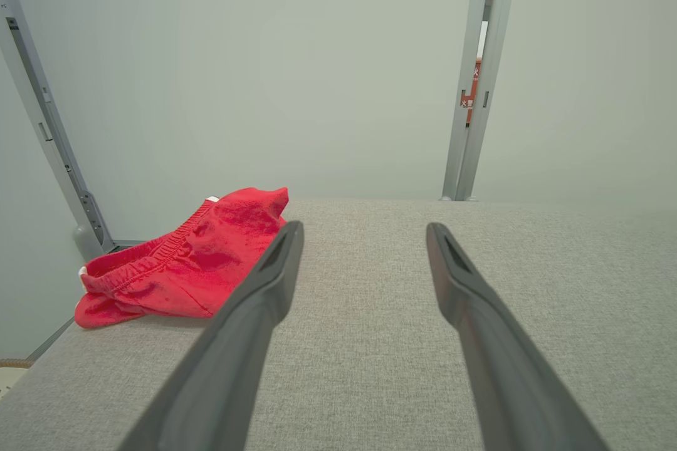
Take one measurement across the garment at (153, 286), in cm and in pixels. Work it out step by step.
True size ≈ 20.2 cm
Opposite edges: (81, 325), (282, 219)
Size in pixels = √((282 − 81)² + (325 − 219)²) = 227 px
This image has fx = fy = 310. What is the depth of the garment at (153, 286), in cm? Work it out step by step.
Depth = focal length × true size / size in pixels = 310 × 20.2 / 227 = 27.6 cm
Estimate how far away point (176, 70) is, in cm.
66.8
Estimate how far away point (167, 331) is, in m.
0.257
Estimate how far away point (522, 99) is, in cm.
67.7
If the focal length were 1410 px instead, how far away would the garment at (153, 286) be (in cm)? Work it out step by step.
Depth = focal length × true size / size in pixels = 1410 × 20.2 / 227 = 125.5 cm
